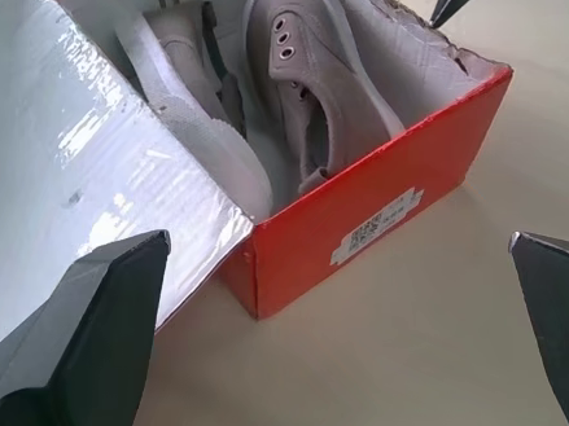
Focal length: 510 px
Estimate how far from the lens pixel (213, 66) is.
30.3 centimetres
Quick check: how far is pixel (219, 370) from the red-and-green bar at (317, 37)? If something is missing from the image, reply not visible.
not visible
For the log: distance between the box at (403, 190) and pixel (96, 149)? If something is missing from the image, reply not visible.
13.8 centimetres
